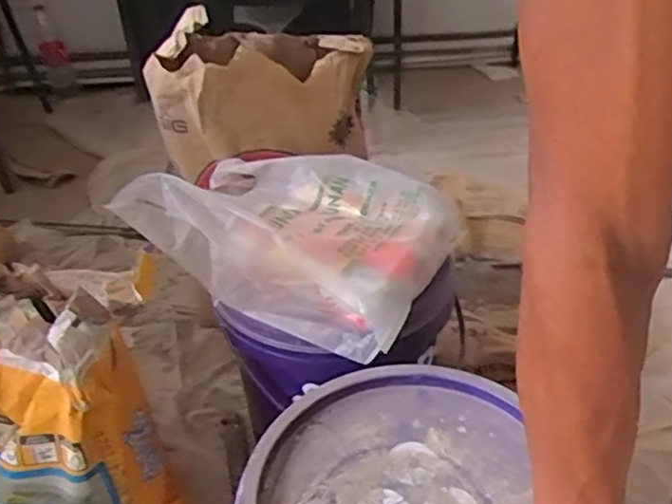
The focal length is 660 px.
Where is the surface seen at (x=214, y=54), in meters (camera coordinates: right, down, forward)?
(-0.190, -0.310, 1.067)

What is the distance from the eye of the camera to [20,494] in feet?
2.310

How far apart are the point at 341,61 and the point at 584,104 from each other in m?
0.732

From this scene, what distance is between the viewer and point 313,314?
71.1cm

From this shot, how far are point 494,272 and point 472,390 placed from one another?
62.2 centimetres

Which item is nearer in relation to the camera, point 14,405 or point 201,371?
point 14,405

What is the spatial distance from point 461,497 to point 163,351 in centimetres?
76.5

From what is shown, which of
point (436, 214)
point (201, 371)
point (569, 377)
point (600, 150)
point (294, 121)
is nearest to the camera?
point (600, 150)

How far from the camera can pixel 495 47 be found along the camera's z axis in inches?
87.33

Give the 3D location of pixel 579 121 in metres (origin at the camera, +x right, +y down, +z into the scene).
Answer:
(0.101, -0.054, 0.275)

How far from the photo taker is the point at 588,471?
34.7 centimetres

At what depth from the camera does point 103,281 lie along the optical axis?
0.841m

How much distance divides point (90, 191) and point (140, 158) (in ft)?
0.713

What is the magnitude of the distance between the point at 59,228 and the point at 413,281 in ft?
3.502

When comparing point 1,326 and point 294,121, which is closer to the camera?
point 1,326

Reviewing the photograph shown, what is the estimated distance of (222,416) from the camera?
3.544 ft

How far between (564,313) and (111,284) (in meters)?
0.651

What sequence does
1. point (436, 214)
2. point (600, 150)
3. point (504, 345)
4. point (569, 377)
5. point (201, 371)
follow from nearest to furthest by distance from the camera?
point (600, 150)
point (569, 377)
point (436, 214)
point (504, 345)
point (201, 371)

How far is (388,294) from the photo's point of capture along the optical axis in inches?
27.49

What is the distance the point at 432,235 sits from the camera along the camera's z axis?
767 mm

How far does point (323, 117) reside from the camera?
3.164 ft

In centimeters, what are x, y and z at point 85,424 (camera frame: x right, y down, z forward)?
(-24.9, 17.3, 66.4)

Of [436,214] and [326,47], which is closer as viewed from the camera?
[436,214]
